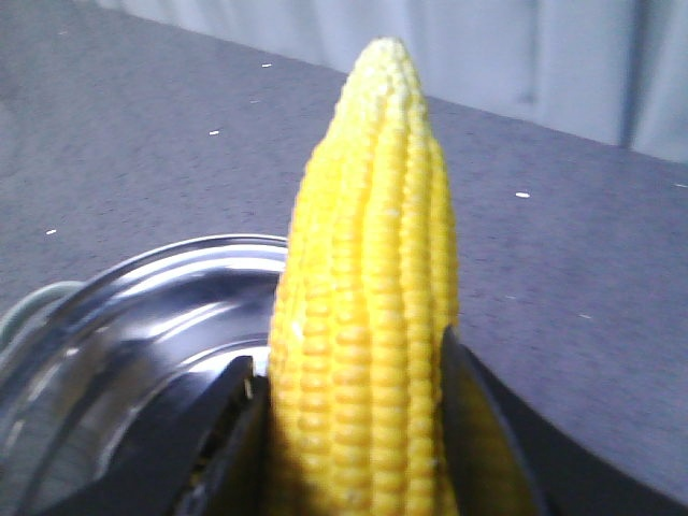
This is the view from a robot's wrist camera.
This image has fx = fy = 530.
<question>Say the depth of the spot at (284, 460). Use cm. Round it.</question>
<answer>~9 cm</answer>
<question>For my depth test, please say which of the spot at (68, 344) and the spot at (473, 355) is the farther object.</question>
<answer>the spot at (68, 344)</answer>
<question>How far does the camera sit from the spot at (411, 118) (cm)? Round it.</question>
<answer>~12 cm</answer>
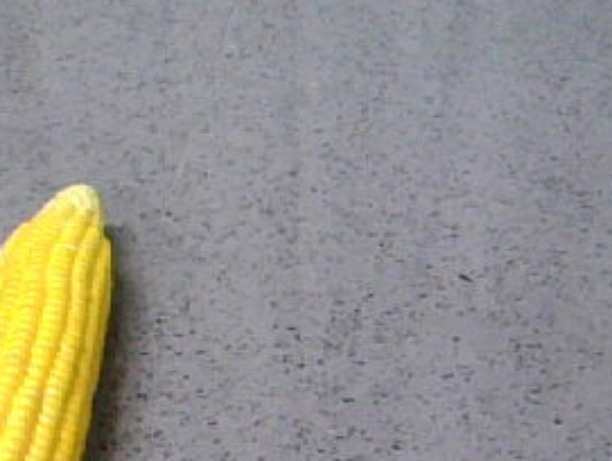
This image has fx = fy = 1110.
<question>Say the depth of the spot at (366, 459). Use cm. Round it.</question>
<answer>~36 cm</answer>
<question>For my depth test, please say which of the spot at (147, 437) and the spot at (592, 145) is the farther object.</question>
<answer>the spot at (592, 145)</answer>
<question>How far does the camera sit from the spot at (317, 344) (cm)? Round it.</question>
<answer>~40 cm</answer>
